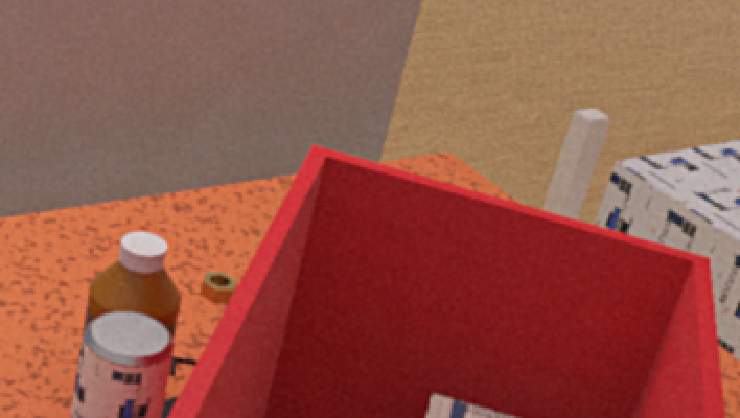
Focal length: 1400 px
1. Tell me how far into the scene the can @ (116, 410) sits, measured from the camera.
The camera is separated from the can @ (116, 410) by 81.0 cm.
2. I'd like the distance from the camera to the point at (496, 274).
From the lens, the point at (496, 274) is about 90.1 cm away.
3. So which is further, the point at (90, 28) or the point at (435, 370)?
Of the point at (90, 28) and the point at (435, 370), the camera is farther from the point at (90, 28).
4. At what distance from the camera does the point at (621, 253) appear?
From the viewpoint of this photo, the point at (621, 253) is 88.0 cm away.
5. Guess how far the point at (722, 295) is from the lens.
From the viewpoint of this photo, the point at (722, 295) is 288.3 cm away.
6. The point at (222, 253) is how far from the camera?
The photo places the point at (222, 253) at a depth of 118.8 cm.
7. The point at (289, 324) is how far from the camera?
The distance between the lens and the point at (289, 324) is 94.3 cm.
